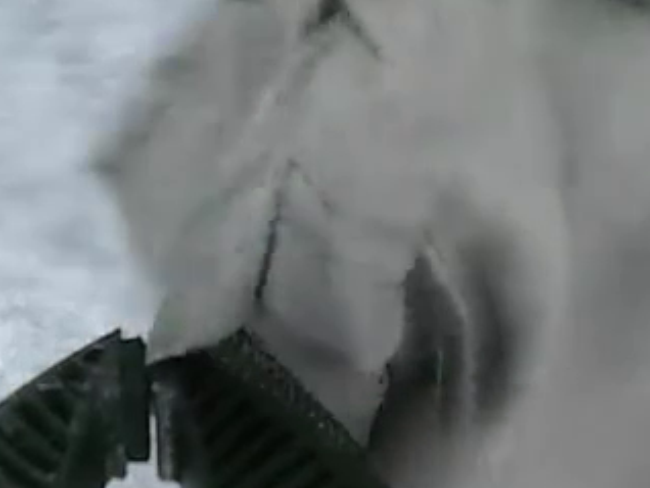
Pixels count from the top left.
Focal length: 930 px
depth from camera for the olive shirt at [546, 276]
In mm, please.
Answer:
About 147mm
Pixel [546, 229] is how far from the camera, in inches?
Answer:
About 5.6in
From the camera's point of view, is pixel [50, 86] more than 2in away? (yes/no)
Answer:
Yes
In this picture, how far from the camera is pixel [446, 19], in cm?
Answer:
About 12.9cm
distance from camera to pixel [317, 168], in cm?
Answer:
About 13.7cm
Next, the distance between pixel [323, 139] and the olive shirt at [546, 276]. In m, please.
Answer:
About 0.041m
